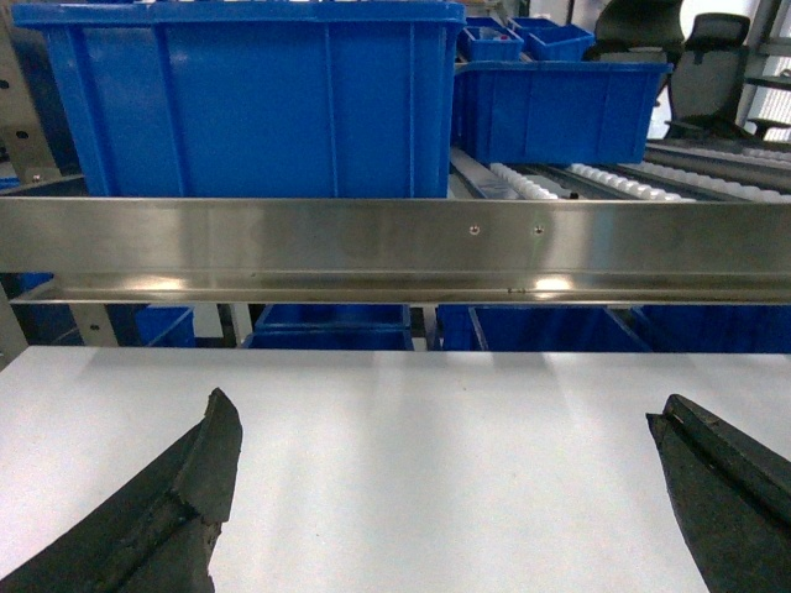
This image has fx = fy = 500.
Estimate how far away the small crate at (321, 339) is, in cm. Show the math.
Actual size ≈ 34.6 cm
Opposite edges: (246, 339), (410, 339)
Apparent size = 410 − 246 = 164 px
Depth = focal length × actual size ÷ apparent size = 500 × 34.6 ÷ 164 = 105.5 cm
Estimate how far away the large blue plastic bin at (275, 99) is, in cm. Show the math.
Actual size ≈ 32.4 cm
Opposite edges: (63, 99), (450, 99)
Apparent size = 450 − 63 = 387 px
Depth = focal length × actual size ÷ apparent size = 500 × 32.4 ÷ 387 = 41.9 cm
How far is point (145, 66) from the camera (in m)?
0.401
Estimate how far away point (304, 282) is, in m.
0.474
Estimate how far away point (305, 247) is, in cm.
44.9
